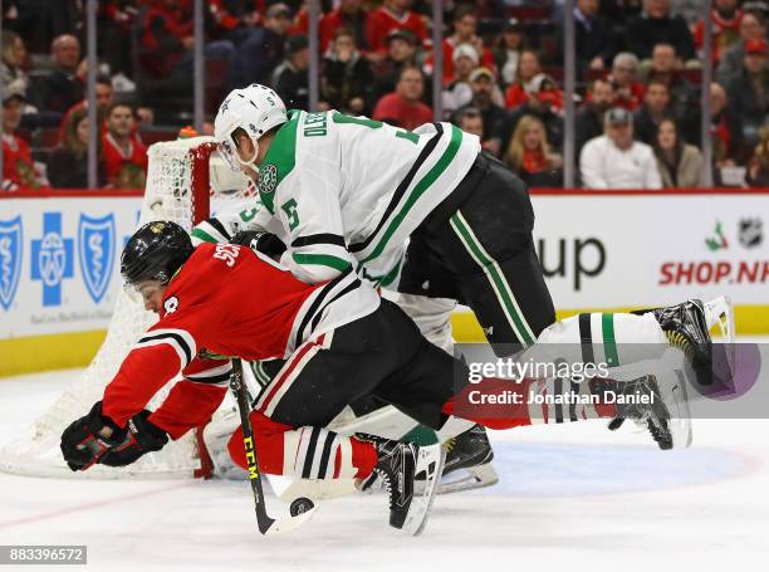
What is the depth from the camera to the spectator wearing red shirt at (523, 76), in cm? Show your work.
Edges: (534, 50), (510, 110)
True size across the line of sight ≈ 34.0 cm
Size in the image = √((534 − 510)² + (110 − 50)²) = 65 px
Focal length ≈ 3220 px
Distance = focal length × true size ÷ size in the image = 3220 × 34.0 ÷ 65 = 1684.3 cm
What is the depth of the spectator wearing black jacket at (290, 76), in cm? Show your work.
Edges: (291, 36), (291, 108)
True size across the line of sight ≈ 36.4 cm
Size in the image = 108 − 36 = 72 px
Distance = focal length × true size ÷ size in the image = 3220 × 36.4 ÷ 72 = 1627.9 cm
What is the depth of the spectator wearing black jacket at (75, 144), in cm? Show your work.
Edges: (78, 110), (78, 188)
True size across the line of sight ≈ 37.6 cm
Size in the image = 188 − 110 = 78 px
Distance = focal length × true size ÷ size in the image = 3220 × 37.6 ÷ 78 = 1552.2 cm
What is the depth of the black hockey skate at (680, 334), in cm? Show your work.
Edges: (681, 302), (703, 385)
True size across the line of sight ≈ 22.3 cm
Size in the image = √((703 − 681)² + (385 − 302)²) = 86 px
Distance = focal length × true size ÷ size in the image = 3220 × 22.3 ÷ 86 = 835.0 cm
